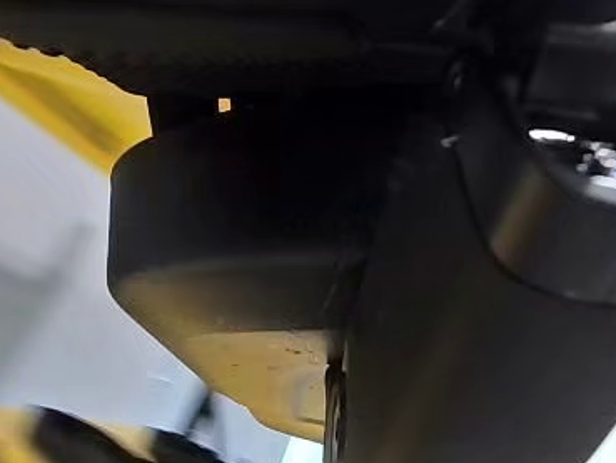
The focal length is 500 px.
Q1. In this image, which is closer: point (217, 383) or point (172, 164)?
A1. Point (172, 164)

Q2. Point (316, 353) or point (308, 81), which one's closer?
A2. Point (308, 81)

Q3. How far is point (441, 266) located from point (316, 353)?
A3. 4.6 centimetres

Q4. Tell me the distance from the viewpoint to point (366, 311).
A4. 8.8 centimetres

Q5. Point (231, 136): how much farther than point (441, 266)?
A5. 2.9 centimetres

